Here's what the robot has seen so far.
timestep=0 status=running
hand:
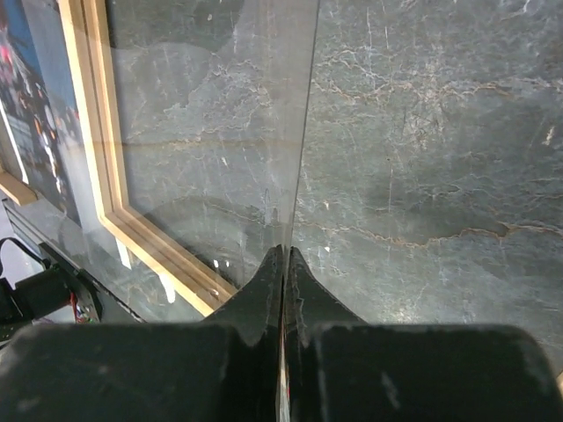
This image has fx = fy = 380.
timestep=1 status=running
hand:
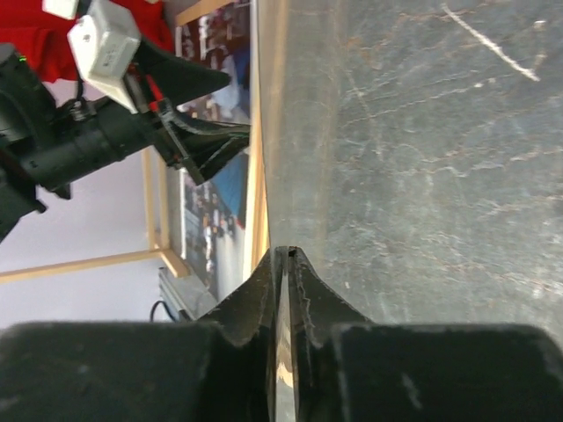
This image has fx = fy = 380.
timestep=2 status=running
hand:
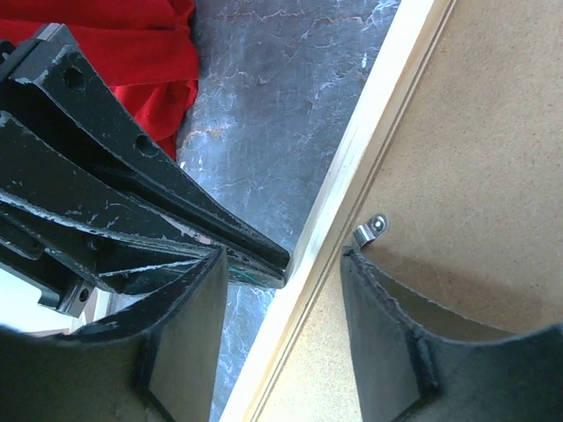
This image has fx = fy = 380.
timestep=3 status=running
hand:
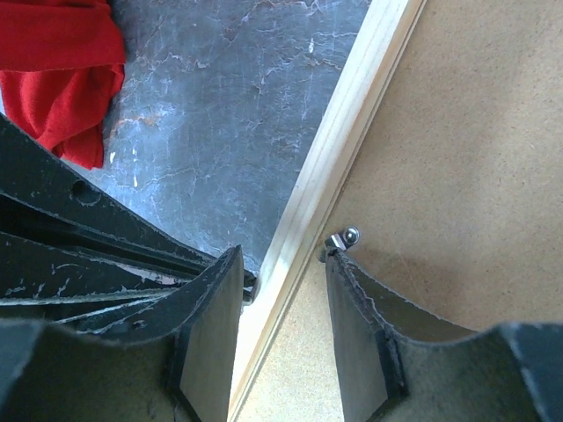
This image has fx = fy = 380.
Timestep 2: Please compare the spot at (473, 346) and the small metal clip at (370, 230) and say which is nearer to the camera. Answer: the spot at (473, 346)
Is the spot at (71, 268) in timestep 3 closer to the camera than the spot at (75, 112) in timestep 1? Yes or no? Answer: yes
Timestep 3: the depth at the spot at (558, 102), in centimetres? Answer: around 10.9 centimetres
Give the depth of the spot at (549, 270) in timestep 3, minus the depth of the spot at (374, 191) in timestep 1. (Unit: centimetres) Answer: -15.1 centimetres
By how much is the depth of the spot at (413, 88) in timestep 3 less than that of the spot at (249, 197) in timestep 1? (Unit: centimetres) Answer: 26.4 centimetres
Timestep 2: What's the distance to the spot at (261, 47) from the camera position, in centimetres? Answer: around 24.2 centimetres
